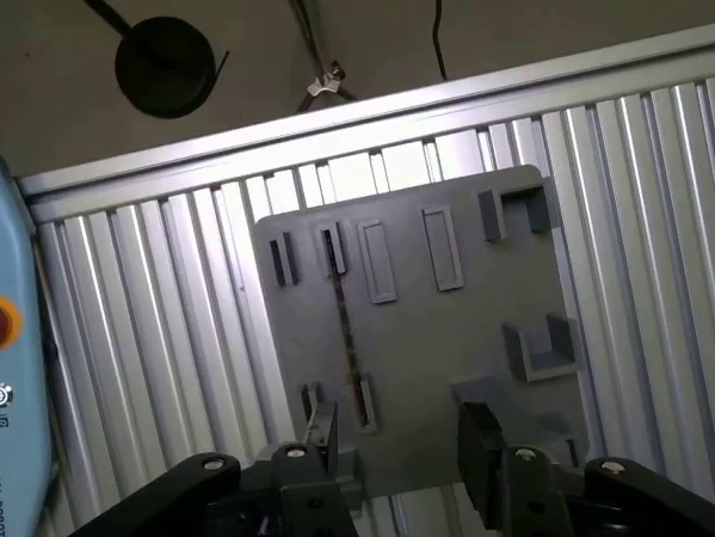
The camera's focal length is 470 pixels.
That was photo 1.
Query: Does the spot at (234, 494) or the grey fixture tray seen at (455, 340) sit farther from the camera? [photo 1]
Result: the grey fixture tray seen at (455, 340)
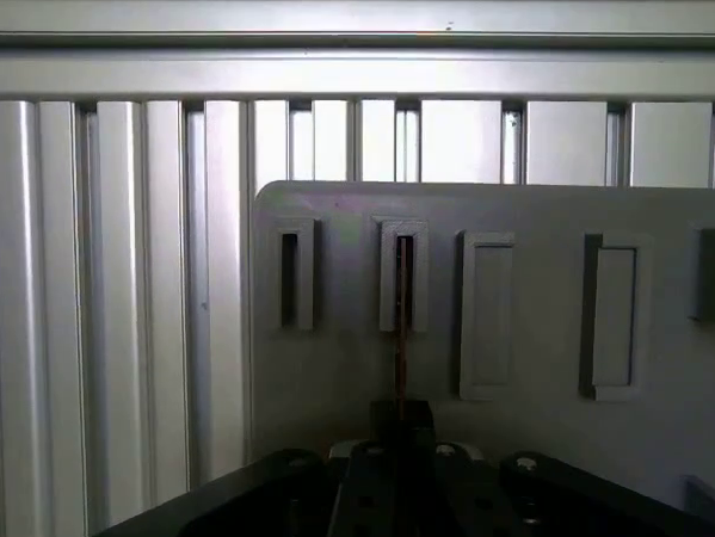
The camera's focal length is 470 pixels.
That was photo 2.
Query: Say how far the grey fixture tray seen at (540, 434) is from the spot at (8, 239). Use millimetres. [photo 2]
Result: 210 mm
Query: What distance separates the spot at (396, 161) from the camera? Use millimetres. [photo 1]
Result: 340 mm
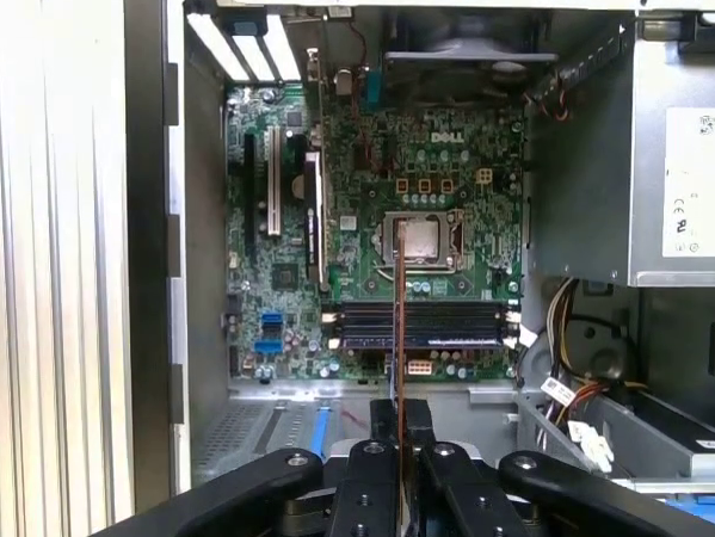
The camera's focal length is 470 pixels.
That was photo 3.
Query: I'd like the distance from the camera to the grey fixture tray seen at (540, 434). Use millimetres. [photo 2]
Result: 170 mm
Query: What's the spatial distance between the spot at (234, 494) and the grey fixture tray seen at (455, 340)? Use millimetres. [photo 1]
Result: 251 mm
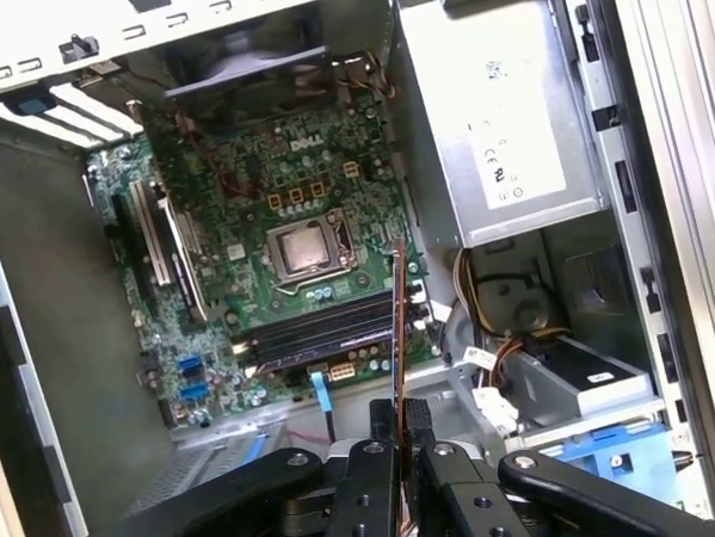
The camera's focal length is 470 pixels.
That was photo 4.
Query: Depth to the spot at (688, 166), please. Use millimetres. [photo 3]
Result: 247 mm
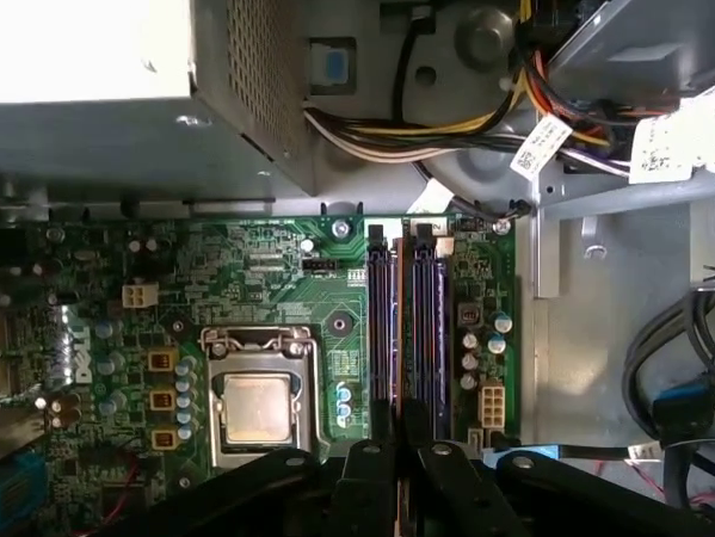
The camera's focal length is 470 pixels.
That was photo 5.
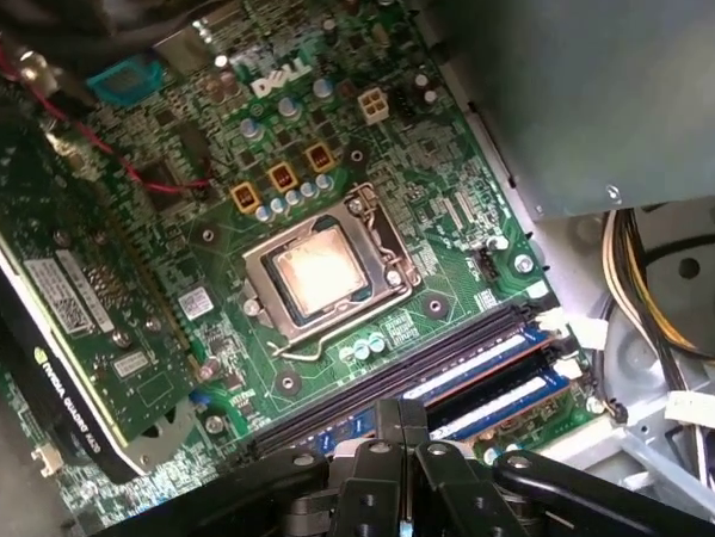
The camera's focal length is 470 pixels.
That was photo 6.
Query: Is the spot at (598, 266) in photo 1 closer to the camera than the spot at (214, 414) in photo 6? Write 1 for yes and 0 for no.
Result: 0
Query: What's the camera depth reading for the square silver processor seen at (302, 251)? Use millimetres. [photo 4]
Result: 389 mm
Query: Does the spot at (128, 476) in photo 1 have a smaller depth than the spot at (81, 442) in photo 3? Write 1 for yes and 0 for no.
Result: 1
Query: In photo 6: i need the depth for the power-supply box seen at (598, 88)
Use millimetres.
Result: 124 mm
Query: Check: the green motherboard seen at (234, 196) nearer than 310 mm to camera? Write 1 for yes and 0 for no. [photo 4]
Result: 0
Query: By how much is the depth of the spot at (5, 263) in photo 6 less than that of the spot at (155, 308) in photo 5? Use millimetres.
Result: 77 mm
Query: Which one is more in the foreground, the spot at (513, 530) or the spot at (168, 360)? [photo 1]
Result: the spot at (513, 530)
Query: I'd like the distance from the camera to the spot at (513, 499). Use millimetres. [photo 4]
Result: 102 mm
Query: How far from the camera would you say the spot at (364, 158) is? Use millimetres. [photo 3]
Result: 389 mm
